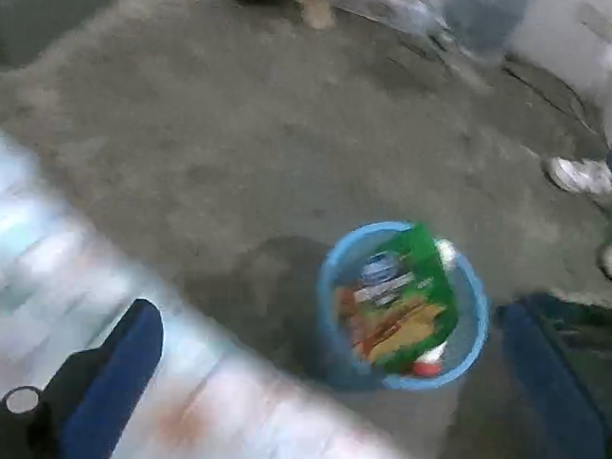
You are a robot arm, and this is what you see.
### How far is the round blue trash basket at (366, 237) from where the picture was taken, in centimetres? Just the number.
65.0

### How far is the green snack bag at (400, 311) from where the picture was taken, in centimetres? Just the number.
56.4

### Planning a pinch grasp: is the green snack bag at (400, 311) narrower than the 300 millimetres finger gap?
Yep.

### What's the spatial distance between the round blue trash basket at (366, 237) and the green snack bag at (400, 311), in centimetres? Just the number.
12.7

